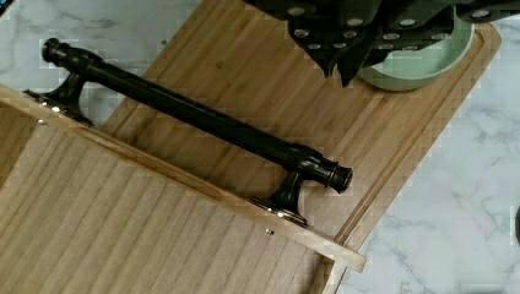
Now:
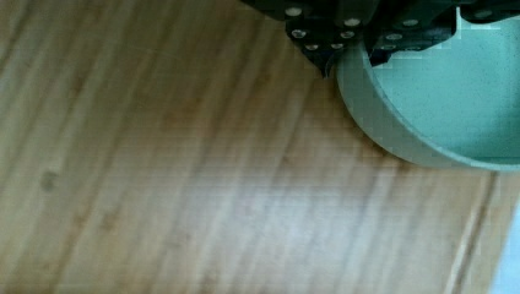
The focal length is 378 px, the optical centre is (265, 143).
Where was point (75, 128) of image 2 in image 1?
[235, 44]
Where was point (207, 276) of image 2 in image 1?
[275, 123]
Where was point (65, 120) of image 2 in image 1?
[232, 40]
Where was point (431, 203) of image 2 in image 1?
[393, 119]
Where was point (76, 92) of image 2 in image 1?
[240, 29]
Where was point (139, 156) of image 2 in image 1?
[259, 63]
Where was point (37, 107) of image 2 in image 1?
[222, 31]
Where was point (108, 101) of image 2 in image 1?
[253, 35]
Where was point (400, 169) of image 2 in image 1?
[382, 99]
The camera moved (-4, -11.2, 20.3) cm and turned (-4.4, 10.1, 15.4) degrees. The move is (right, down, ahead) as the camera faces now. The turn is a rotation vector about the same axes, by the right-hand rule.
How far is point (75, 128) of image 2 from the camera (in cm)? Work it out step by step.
In image 1: (235, 44)
Lens distortion: small
Corrected for the turn = (235, 44) rotated by (4.4, -10.1, -15.4) degrees = (134, 30)
Parallax in y = 30 - 128 = -98 px
Pixels from centre = 30 - 143 = -113 px
Depth = (focal length × move down - pixels from centre × move ahead) / parallax = (378 × (-11.2) - (-113) × 20.3) / (-98) = (-4233.6 - (-2293.9)) / (-98) = -1939.7 / (-98) = 19.8 cm
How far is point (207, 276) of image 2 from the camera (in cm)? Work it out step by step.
In image 1: (275, 123)
Lens distortion: small
Corrected for the turn = (275, 123) rotated by (4.4, -10.1, -15.4) degrees = (199, 101)
Parallax in y = 101 - 276 = -175 px
Pixels from centre = 101 - 143 = -42 px
Depth = (focal length × move down - pixels from centre × move ahead) / parallax = (378 × (-11.2) - (-42) × 20.3) / (-175) = (-4233.6 - (-852.6)) / (-175) = -3381 / (-175) = 19.3 cm
